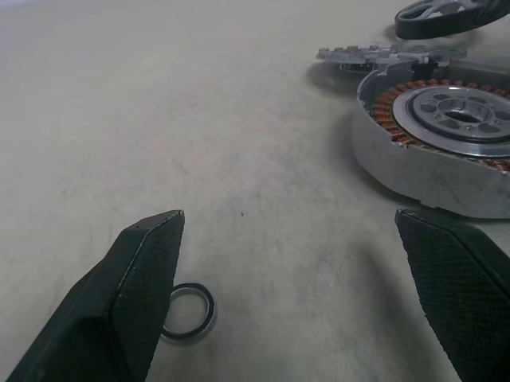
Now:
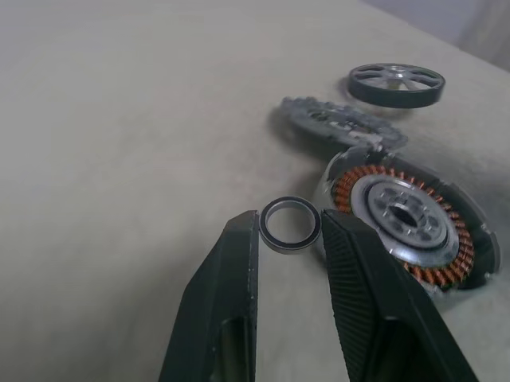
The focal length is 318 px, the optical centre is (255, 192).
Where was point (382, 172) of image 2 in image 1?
[433, 84]
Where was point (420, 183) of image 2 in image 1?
[485, 87]
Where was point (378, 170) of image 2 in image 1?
[428, 83]
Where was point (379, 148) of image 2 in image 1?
[425, 60]
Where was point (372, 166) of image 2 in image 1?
[420, 81]
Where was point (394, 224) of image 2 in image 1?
[448, 123]
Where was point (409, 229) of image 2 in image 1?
[469, 125]
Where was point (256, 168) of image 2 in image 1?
[296, 113]
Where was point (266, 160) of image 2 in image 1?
[306, 106]
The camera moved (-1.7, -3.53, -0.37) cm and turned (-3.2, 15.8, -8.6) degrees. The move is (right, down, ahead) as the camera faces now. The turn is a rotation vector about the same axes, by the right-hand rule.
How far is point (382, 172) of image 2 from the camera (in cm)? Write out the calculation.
Match in image 1: (433, 84)
Lens distortion: small
With the camera's turn undone = (433, 84) rotated by (3.2, -15.8, 8.6) degrees = (347, 96)
Disparity in y = 96 - 172 = -76 px
Pixels from centre = 96 - 192 = -96 px
Depth = (focal length * move down - pixels from centre * move ahead) / disparity = (318 * (-3.53) - (-96) * (-0.37)) / (-76) = (-1122.54 - 35.52) / (-76) = -1158.06 / (-76) = 15.2 cm
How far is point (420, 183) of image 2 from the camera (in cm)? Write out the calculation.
Match in image 1: (485, 87)
Lens distortion: small
With the camera's turn undone = (485, 87) rotated by (3.2, -15.8, 8.6) degrees = (386, 109)
Disparity in y = 109 - 183 = -74 px
Pixels from centre = 109 - 192 = -83 px
Depth = (focal length * move down - pixels from centre * move ahead) / disparity = (318 * (-3.53) - (-83) * (-0.37)) / (-74) = (-1122.54 - 30.71) / (-74) = -1153.25 / (-74) = 15.6 cm
